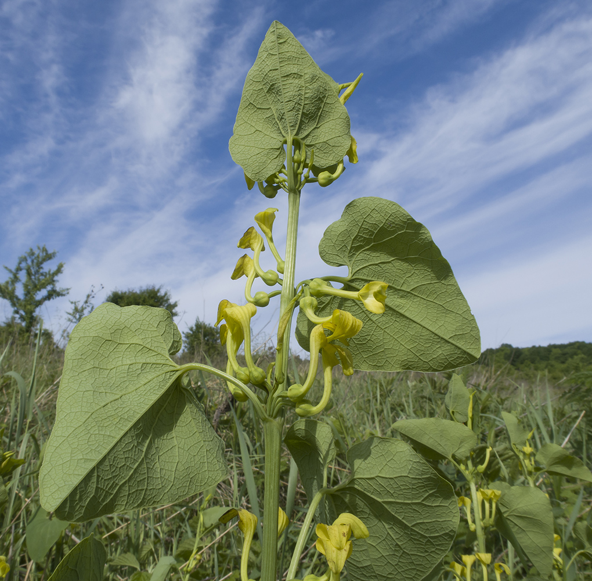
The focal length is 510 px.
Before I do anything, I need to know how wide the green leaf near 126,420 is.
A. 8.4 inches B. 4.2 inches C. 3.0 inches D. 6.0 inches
C. 3.0 inches
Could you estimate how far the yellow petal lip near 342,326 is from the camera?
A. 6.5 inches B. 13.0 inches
A. 6.5 inches
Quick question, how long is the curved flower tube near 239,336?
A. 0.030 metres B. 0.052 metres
A. 0.030 metres
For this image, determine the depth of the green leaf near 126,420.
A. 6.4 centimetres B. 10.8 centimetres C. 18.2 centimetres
C. 18.2 centimetres
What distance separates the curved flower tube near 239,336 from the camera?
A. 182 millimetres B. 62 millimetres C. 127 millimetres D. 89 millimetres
A. 182 millimetres
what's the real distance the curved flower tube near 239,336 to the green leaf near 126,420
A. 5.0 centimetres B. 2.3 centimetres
A. 5.0 centimetres
